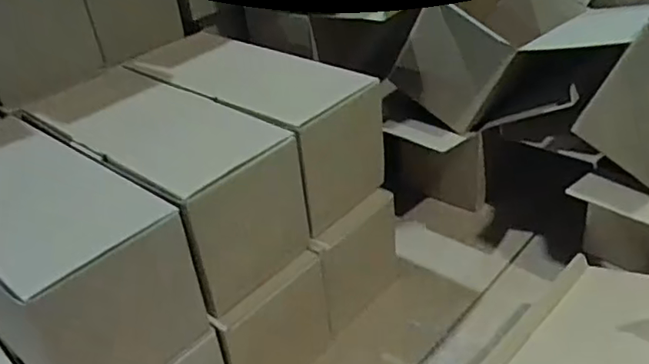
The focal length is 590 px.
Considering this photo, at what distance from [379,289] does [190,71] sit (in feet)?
0.814

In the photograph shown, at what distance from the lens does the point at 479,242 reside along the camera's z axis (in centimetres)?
56.2

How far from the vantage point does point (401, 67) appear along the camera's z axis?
54.9cm

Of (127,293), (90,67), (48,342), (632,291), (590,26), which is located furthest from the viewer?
(590,26)

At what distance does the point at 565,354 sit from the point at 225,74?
31.7cm

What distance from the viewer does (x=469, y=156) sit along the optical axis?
22.48 inches

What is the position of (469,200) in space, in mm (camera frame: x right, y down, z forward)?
(148, 18, 600)

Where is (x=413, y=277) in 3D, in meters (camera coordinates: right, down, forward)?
(0.080, 0.087, 0.531)

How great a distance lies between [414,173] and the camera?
62.7cm

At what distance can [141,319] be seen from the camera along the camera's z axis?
338 millimetres

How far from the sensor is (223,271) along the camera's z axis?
371 mm

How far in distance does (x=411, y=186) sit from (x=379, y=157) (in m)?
0.166

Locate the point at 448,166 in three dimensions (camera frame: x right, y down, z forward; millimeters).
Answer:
(126, -16, 596)

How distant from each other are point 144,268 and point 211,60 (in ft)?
0.762

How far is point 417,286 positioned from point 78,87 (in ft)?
1.126

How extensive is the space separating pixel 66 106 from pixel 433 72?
0.325 meters

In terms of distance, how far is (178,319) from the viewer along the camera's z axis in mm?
357

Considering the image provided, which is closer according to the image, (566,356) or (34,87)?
(566,356)

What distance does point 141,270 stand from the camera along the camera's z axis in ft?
1.062

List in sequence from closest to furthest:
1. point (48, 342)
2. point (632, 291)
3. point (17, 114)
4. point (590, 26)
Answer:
1. point (48, 342)
2. point (632, 291)
3. point (17, 114)
4. point (590, 26)

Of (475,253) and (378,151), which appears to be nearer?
(378,151)

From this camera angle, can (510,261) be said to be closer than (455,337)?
No

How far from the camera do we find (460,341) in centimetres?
46.9
